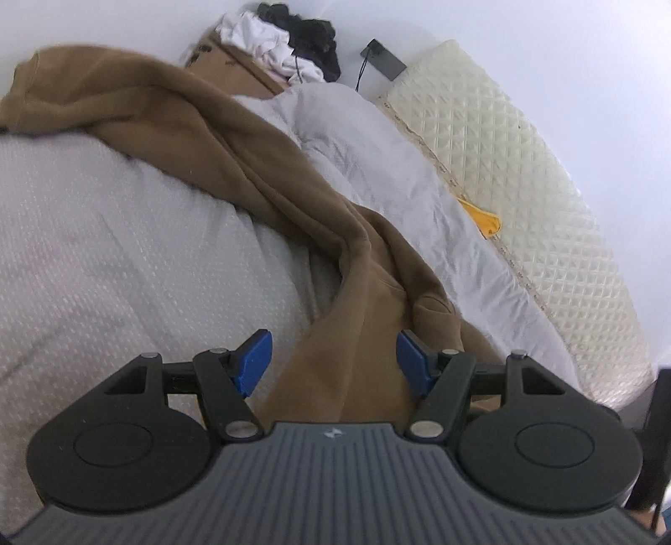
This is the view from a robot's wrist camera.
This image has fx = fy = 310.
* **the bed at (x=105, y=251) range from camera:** 0.204 m
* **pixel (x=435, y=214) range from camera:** 0.758 m
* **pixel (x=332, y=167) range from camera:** 0.619 m
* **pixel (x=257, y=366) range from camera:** 0.113 m
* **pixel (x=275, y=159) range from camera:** 0.348 m
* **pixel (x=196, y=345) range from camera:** 0.221 m
